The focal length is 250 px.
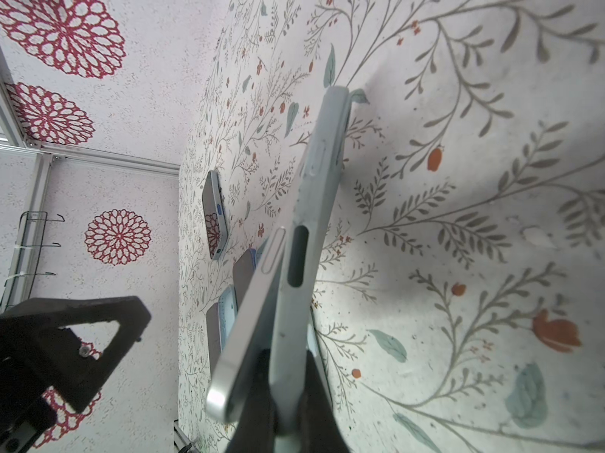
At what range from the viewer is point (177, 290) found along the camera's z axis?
792 millimetres

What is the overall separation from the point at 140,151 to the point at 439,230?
94.2 centimetres

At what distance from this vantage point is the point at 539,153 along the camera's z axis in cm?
10.1

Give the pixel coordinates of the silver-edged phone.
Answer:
(253, 314)

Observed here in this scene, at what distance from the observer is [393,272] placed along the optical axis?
0.150 meters

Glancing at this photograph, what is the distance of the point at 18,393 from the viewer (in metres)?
0.132

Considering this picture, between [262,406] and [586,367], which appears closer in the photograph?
[262,406]

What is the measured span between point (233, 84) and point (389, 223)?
1.246 feet

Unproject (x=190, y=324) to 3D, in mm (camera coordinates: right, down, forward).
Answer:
(-263, 214, 583)

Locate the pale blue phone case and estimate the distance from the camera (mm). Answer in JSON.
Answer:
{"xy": [314, 176], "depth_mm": 102}

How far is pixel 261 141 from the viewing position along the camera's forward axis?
0.309 meters

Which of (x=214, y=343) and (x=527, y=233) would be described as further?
(x=214, y=343)

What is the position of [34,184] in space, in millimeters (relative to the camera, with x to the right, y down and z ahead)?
(-745, -109, 659)

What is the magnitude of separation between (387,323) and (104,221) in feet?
2.907

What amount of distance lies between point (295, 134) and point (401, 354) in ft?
0.626

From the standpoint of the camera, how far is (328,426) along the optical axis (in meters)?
0.062

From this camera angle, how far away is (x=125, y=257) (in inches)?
29.21

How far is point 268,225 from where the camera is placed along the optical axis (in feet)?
0.924

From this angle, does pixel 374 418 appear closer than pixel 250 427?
No
